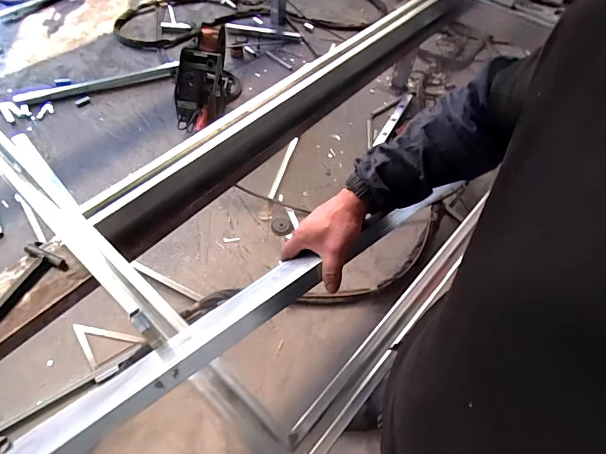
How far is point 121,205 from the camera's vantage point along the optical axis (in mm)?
841

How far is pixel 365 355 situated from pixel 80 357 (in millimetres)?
1196

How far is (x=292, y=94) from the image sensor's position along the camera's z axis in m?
1.075

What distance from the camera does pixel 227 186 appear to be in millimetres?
1040

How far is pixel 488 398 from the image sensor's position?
28.4 cm

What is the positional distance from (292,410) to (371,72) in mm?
1123

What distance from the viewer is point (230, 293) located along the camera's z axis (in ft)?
4.798

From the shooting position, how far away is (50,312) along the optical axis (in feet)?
2.616

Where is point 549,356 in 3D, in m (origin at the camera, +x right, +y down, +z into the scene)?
(0.164, 0.087, 0.276)

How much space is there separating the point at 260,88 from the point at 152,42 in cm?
86.6

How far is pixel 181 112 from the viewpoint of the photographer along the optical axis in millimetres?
1900

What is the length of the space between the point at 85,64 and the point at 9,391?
6.224 feet

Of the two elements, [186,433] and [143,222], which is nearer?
[143,222]

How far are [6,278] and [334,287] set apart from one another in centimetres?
71.2

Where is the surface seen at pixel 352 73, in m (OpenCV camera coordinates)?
(0.150, -0.475, 1.237)

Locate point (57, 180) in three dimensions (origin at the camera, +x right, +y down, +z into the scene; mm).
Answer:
(-1105, -211, 1730)

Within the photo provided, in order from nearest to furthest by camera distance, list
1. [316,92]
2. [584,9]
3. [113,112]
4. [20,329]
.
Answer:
[584,9] < [20,329] < [316,92] < [113,112]

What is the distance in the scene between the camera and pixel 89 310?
4.573 ft

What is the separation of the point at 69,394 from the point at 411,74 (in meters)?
2.222

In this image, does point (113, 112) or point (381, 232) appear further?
point (113, 112)

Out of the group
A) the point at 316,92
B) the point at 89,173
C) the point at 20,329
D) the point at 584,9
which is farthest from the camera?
the point at 89,173

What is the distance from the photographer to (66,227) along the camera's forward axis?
0.767 m

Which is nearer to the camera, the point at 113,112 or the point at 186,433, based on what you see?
the point at 186,433
